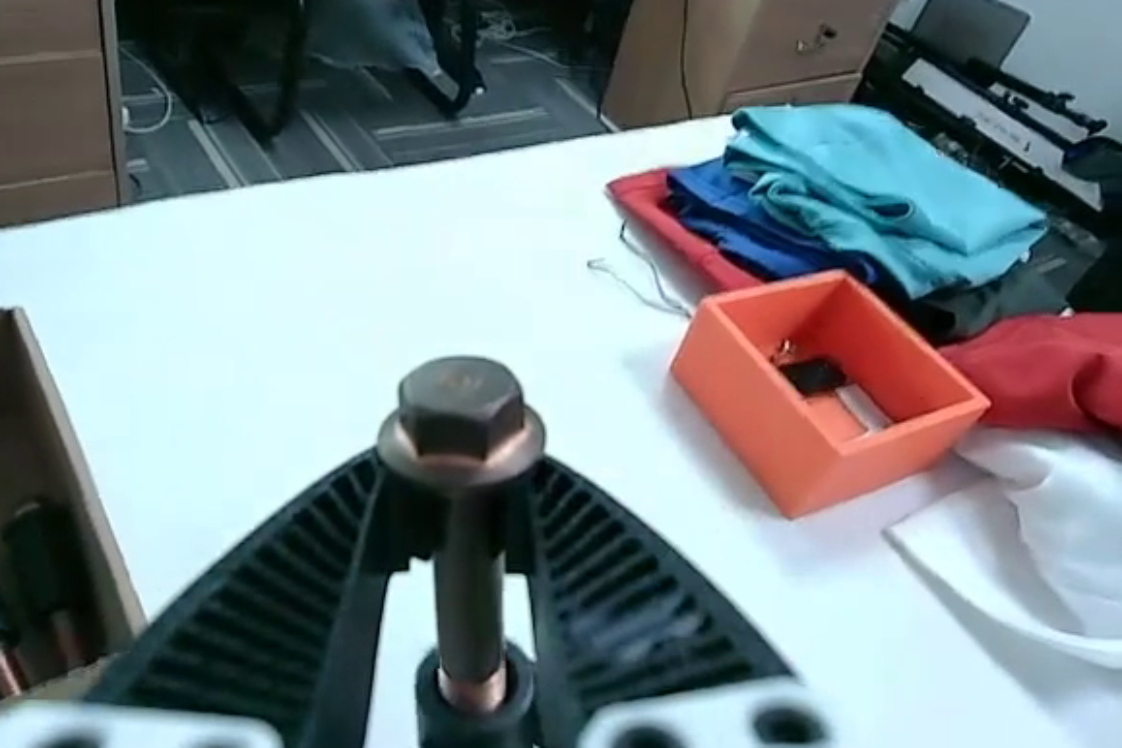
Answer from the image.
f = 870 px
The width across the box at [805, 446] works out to 0.12 meters.
